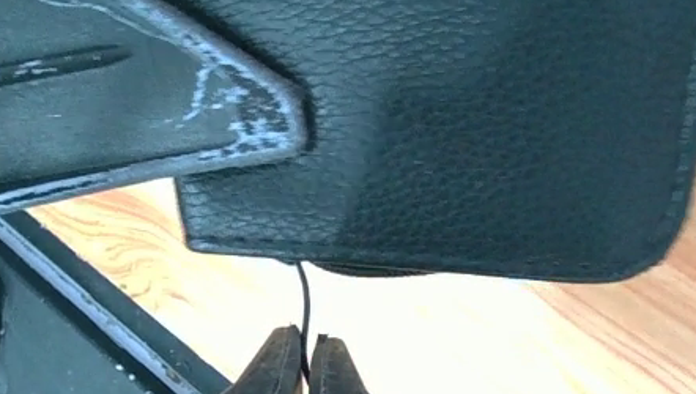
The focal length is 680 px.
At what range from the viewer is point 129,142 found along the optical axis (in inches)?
5.08

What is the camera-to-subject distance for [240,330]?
242 millimetres

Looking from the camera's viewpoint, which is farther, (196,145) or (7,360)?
(7,360)

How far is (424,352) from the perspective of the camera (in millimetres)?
199

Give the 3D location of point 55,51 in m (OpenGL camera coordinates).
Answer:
(-0.053, 0.026, -0.125)

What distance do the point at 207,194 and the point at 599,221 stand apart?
0.247ft

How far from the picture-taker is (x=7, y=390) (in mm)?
346

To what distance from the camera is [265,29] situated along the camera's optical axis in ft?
0.42

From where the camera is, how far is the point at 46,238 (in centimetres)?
30.8

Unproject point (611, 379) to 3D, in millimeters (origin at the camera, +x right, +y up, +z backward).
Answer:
(67, -46, -169)

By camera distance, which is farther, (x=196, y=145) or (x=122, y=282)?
(x=122, y=282)

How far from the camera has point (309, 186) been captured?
13.3 centimetres

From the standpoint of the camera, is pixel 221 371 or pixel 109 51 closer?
pixel 109 51

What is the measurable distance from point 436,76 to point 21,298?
274 mm

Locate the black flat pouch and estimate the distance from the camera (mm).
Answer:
(435, 65), 123 mm

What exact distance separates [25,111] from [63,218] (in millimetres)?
177

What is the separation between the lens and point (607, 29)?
116 millimetres

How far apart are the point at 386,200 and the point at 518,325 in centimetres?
7.2
